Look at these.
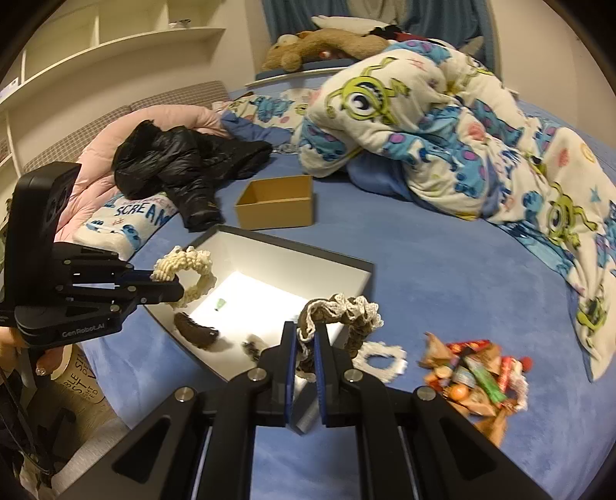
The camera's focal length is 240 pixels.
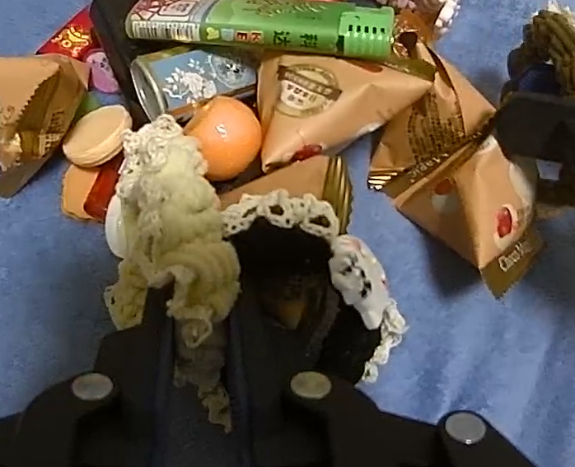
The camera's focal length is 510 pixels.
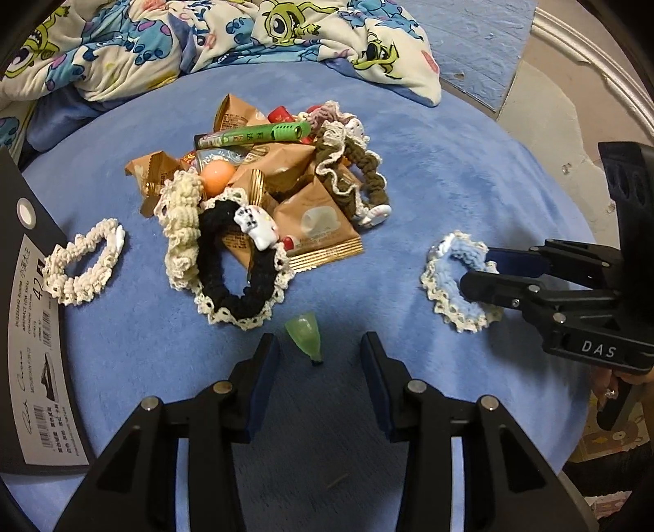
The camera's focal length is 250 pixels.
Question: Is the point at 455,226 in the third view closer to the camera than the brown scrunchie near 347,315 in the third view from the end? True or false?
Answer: false

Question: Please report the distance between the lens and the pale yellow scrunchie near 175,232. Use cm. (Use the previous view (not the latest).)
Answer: 10.5 cm

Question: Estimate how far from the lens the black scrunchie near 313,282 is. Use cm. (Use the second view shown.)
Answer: 12.1 cm

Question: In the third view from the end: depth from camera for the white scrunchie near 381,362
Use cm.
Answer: 29.9 cm

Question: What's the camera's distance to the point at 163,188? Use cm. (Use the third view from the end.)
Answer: 73.4 cm

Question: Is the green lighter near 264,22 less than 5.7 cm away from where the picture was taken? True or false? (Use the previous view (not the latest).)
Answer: false

